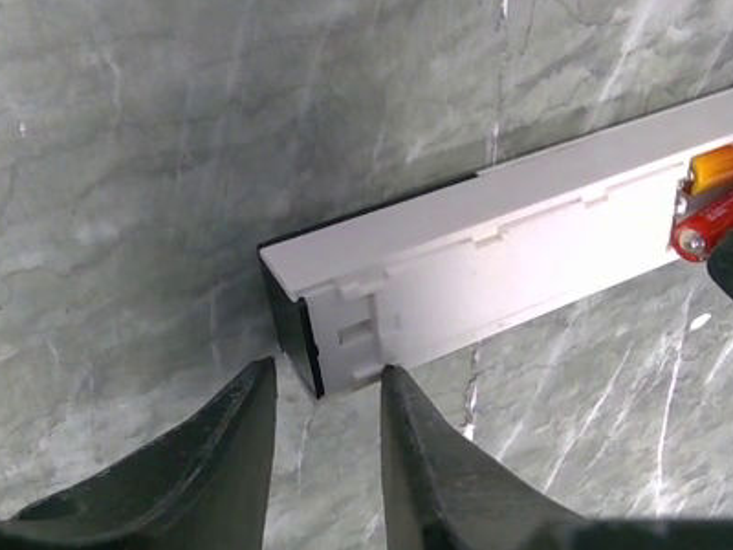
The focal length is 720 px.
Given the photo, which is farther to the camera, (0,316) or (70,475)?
(70,475)

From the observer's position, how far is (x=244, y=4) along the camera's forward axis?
0.123m

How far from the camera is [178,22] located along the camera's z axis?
119 mm

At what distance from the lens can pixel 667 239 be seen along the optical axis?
0.164 meters

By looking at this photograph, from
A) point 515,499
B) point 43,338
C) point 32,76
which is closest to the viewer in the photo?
point 515,499

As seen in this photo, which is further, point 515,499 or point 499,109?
point 499,109

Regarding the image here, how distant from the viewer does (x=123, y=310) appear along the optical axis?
0.458ft

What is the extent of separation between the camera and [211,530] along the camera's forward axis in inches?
3.22

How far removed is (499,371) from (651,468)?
0.102m

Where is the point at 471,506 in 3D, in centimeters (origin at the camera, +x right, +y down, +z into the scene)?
(1.1, 2.5, 7.6)

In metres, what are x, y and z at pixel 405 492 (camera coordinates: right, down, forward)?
(0.005, 0.025, 0.082)

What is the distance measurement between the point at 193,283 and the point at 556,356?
0.110 m

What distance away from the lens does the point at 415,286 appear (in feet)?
0.449

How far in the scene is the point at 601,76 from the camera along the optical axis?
163 mm

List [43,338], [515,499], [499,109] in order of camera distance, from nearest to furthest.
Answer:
[515,499], [43,338], [499,109]

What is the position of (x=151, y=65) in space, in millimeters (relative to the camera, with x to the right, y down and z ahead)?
(-36, -35, 121)

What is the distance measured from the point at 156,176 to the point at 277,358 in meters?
0.052

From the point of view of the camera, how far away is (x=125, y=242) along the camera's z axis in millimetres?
133

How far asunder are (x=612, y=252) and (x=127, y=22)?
107 mm

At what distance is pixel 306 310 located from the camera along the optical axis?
0.423ft

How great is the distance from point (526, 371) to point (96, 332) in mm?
118

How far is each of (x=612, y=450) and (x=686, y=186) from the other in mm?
115

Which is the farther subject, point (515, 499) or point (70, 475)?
point (70, 475)
